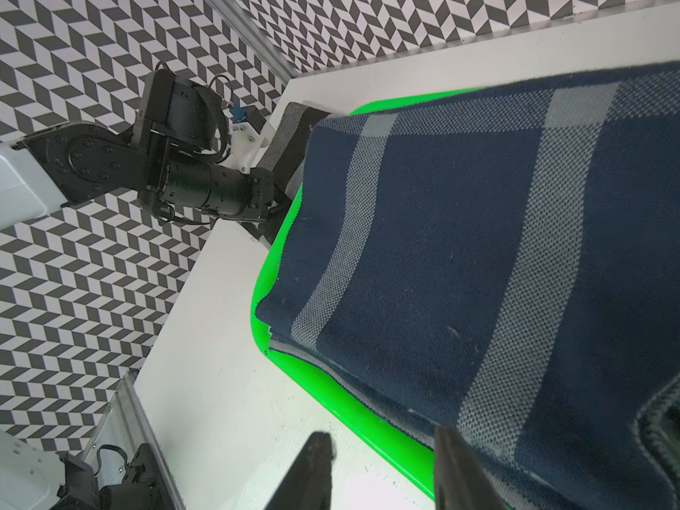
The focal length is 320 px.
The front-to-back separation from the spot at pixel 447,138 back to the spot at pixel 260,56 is 50.3 centimetres.
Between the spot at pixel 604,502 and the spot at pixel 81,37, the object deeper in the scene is the spot at pixel 81,37.
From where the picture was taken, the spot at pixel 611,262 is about 13.9 centimetres away.
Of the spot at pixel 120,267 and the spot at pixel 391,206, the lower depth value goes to the spot at pixel 391,206.
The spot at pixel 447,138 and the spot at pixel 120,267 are 67.6 centimetres apart.
